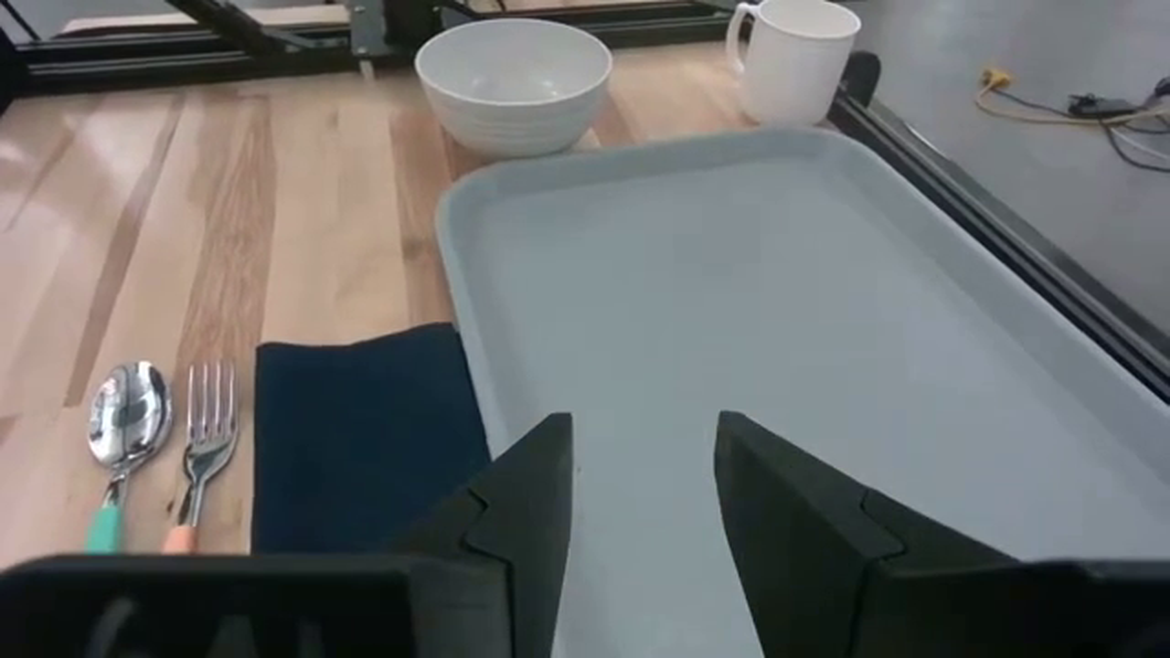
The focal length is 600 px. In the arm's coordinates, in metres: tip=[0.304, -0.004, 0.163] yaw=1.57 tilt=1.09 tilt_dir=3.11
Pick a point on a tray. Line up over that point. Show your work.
Tray: at (785, 313)
Where the gripper would land: below the image
Offset right in the image ≈ 0.126 m
Offset up in the image ≈ 0.210 m
Image right, in the arm's axes = (cos(yaw), sin(yaw)) = (cos(1.57), sin(1.57)) = (0.001, 1.000)
Image up, in the arm's axes = (-sin(yaw), cos(yaw)) = (-1.000, 0.001)
Move = offset right × image right + offset up × image up = 0.126 × (0.001, 1.000) + 0.210 × (-1.000, 0.001) = (-0.210, 0.126) m
Goal = tip + move = (0.304, -0.004) + (-0.210, 0.126) = (0.094, 0.122) m
Length of the move = √((-0.210)² + 0.126²) = 0.245 m
Lined up to begin with (within 0.02 m)? 0.245 ≥ 0.02, so no
